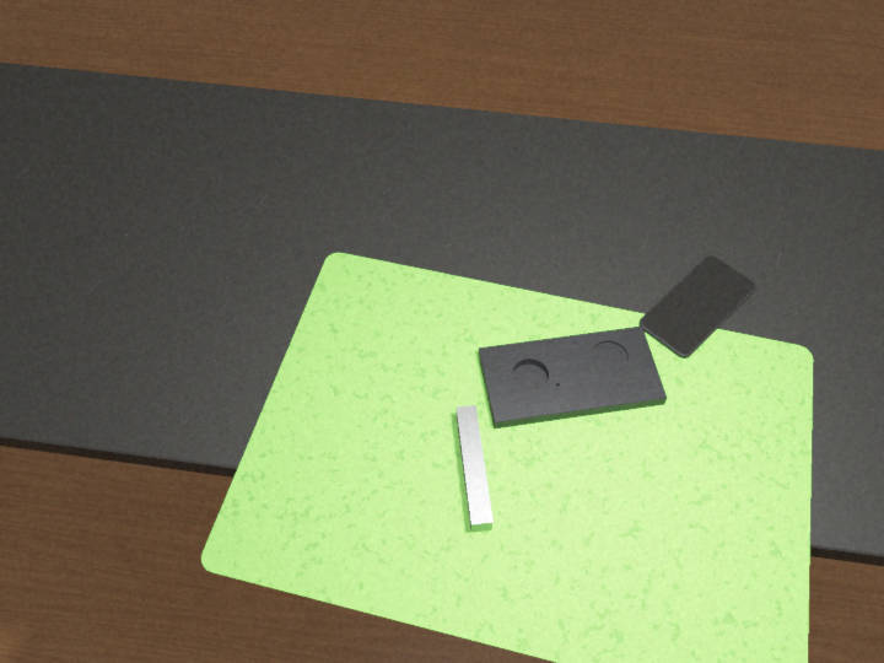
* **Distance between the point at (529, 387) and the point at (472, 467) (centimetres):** 13.2 centimeters
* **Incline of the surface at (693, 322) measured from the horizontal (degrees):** 0 degrees
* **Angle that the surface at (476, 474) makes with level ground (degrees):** 0 degrees
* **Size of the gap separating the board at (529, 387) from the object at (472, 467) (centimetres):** 1.8 centimeters
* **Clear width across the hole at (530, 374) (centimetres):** 4.3 centimeters
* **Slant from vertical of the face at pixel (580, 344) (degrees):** 90 degrees
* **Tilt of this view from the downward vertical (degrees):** 34 degrees
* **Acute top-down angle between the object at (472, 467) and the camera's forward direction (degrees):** 6 degrees
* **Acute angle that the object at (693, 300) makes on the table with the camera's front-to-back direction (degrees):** 45 degrees
